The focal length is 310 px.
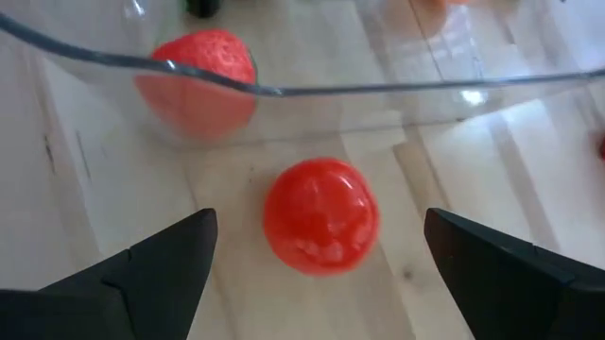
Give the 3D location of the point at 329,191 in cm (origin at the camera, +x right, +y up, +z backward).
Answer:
(1.2, -1.0, -13.3)

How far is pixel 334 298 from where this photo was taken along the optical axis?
164 mm

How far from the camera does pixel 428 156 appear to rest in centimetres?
19.7

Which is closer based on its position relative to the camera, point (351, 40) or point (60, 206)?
point (60, 206)

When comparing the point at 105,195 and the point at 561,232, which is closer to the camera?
the point at 105,195

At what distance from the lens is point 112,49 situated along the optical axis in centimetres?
15.4

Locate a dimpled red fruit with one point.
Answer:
[194,83]

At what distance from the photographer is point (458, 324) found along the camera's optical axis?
0.18 meters

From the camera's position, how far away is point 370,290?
0.17 metres

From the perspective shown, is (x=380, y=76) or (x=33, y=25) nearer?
(x=33, y=25)

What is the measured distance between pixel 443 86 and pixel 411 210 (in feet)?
0.30

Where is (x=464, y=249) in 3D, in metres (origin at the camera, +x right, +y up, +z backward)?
(0.047, -0.023, -0.087)

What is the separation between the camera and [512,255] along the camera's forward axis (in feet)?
0.23

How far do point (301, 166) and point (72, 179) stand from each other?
0.10 metres

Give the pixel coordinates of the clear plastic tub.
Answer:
[312, 90]

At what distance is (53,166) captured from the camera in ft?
0.45

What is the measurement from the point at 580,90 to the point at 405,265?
0.22 m

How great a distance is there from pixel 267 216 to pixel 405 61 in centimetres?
14.3

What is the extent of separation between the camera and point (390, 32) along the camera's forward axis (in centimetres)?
20.6
